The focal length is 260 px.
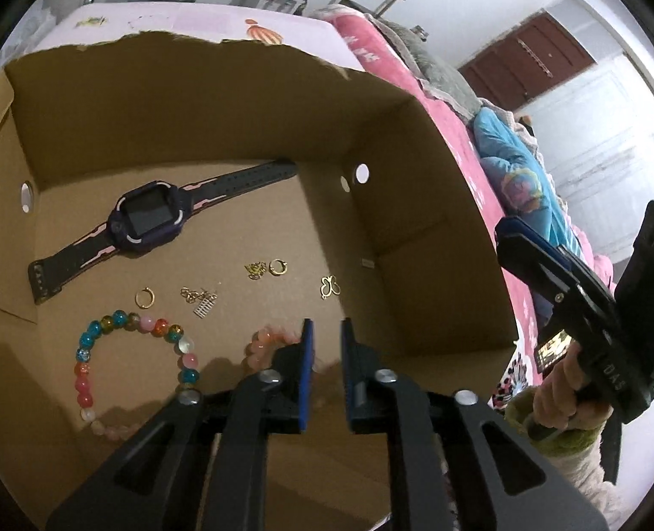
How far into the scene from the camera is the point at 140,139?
0.408 feet

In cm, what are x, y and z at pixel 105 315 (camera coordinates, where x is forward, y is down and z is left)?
(11.4, 3.1, 13.4)

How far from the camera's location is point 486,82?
5.965 ft

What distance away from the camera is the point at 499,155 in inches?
21.39

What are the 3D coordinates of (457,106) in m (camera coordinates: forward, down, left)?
(0.595, -0.466, -0.385)

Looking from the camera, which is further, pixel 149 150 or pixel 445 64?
pixel 445 64

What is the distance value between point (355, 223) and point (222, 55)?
0.615 ft

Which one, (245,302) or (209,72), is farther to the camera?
(245,302)

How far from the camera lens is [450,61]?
1.895 metres

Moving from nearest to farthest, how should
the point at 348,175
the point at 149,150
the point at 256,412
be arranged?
the point at 256,412
the point at 149,150
the point at 348,175

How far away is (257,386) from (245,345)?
0.095 meters

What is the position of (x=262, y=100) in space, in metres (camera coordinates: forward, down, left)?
(0.143, -0.108, 0.042)

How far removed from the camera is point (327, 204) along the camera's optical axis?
23.8 centimetres

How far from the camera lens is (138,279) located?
133mm

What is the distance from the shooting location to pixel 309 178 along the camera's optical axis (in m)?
0.235

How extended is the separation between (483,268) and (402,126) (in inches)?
5.29

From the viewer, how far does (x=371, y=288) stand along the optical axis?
23.7 cm

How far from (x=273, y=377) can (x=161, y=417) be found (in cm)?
3.9

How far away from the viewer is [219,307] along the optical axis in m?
0.159

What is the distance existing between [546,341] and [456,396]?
2.053 feet

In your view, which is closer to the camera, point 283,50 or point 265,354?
point 283,50

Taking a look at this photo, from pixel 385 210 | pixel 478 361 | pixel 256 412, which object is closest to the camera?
pixel 256 412

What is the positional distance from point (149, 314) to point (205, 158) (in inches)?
4.86
